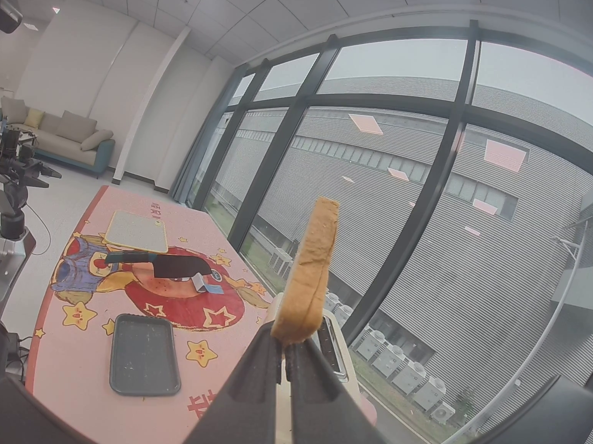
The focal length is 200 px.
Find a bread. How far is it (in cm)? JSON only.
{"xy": [299, 314], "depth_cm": 6.6}
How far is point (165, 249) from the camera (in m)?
0.586
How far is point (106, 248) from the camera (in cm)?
42.8
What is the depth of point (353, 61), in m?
1.543
